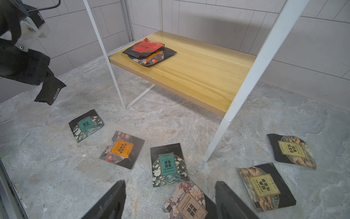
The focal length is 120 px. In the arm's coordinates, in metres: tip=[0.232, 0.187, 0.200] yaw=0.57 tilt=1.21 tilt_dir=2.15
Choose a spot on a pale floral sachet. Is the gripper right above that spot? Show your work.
Pale floral sachet: at (189, 201)
Where the gripper would land: (172, 217)
Gap right in the image ≈ 0.034 m
Gap up in the image ≈ 0.025 m
Image right, in the arm's axes = (cos(yaw), sin(yaw)) = (cos(0.57), sin(0.57)) = (0.842, 0.540)
Image up, in the arm's axes = (-sin(yaw), cos(yaw)) = (-0.540, 0.842)
Move = gap right * image right + gap up * image up = 0.034 * (0.842, 0.540) + 0.025 * (-0.540, 0.842) = (0.015, 0.039) m
New position = tip + move = (0.232, 0.187) + (0.015, 0.039) = (0.247, 0.226) m
Length of the move = sqrt(0.015^2 + 0.039^2) = 0.042 m
Lined up (within 0.02 m)? 0.042 >= 0.02, so no
